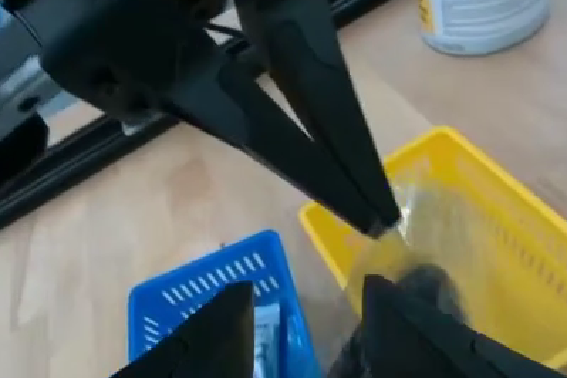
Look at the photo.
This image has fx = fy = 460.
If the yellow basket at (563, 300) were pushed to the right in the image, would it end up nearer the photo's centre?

no

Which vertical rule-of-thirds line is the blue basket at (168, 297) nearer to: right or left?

left

